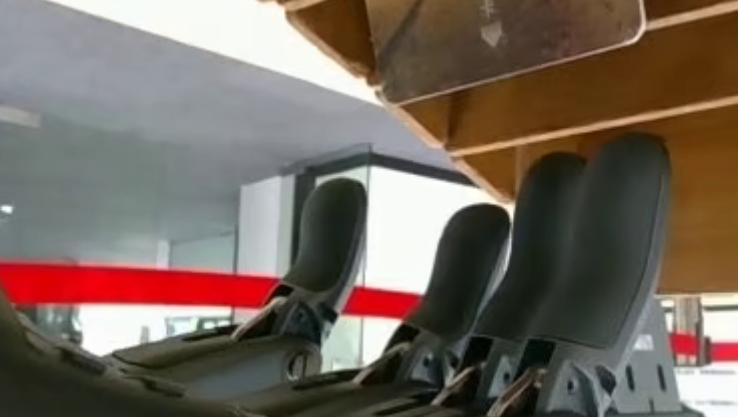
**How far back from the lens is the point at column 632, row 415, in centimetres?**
135.9

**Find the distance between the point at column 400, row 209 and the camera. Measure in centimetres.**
344.3

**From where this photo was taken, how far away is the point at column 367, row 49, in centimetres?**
18.4

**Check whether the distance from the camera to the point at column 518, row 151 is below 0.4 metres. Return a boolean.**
True

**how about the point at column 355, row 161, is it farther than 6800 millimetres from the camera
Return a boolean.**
False

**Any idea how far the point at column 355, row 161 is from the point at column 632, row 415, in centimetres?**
225.4

